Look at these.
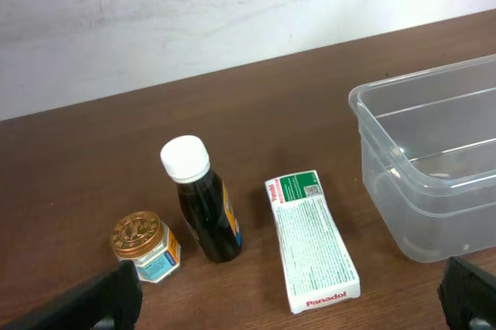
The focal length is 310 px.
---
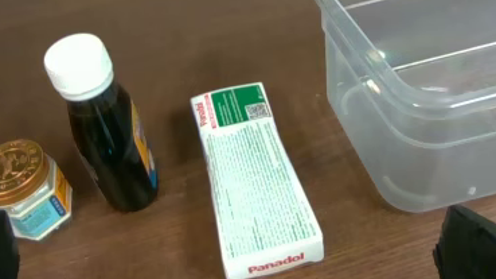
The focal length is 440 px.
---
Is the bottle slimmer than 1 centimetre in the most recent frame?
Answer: No
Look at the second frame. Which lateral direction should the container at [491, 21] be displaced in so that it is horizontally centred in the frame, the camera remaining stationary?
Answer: Left
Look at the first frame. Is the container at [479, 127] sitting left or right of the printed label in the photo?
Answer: Right
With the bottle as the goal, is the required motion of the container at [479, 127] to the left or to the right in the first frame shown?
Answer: Left
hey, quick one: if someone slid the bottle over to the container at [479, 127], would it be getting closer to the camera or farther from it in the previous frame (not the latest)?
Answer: Farther
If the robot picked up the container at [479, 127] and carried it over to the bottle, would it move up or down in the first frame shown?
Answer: Down
